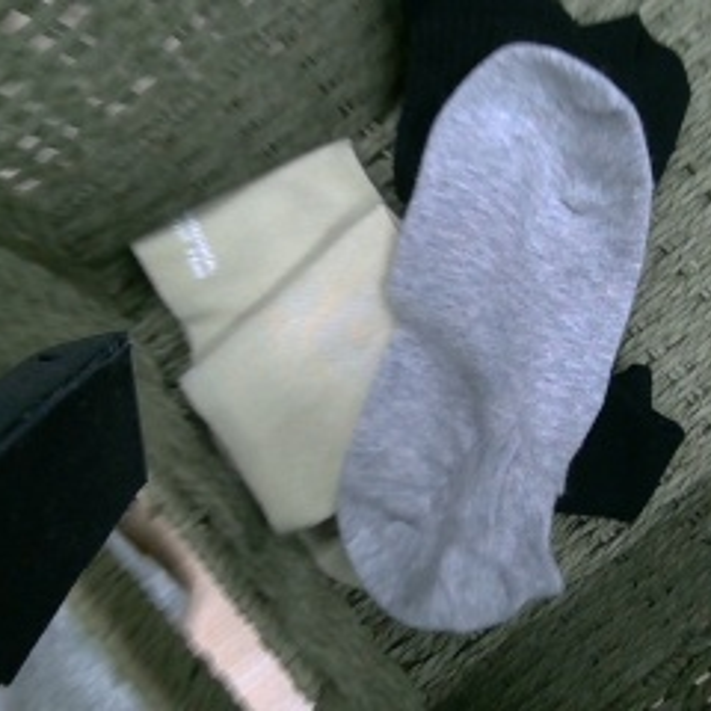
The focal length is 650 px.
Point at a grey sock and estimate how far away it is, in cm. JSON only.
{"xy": [519, 253], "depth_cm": 18.0}
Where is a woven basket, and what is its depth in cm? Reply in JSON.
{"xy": [13, 128], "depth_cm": 17.1}
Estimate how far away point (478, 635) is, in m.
0.222
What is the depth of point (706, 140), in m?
0.218
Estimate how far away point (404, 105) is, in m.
0.198
